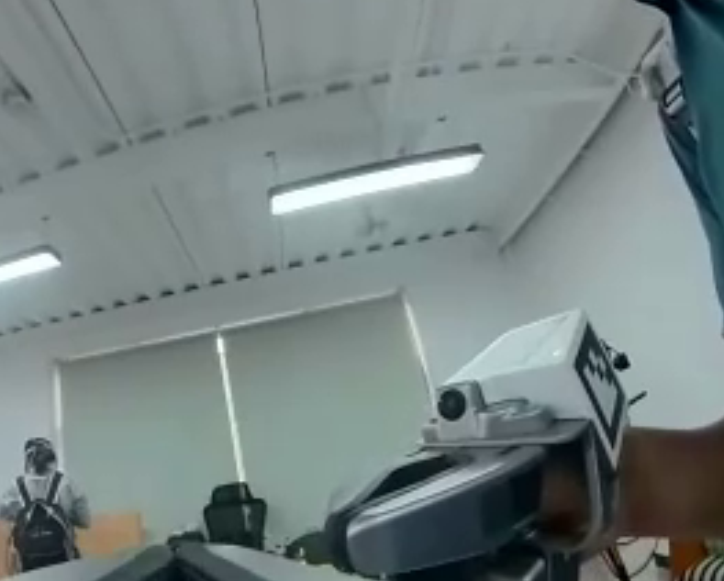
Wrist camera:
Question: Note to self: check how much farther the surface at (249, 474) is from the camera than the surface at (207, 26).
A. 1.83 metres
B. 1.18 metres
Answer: A

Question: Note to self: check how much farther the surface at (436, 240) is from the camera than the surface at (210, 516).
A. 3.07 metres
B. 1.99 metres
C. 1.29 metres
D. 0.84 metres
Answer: C

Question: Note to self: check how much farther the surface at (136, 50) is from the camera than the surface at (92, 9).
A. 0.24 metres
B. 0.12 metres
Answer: A

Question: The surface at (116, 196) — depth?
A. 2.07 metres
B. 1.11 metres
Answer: A

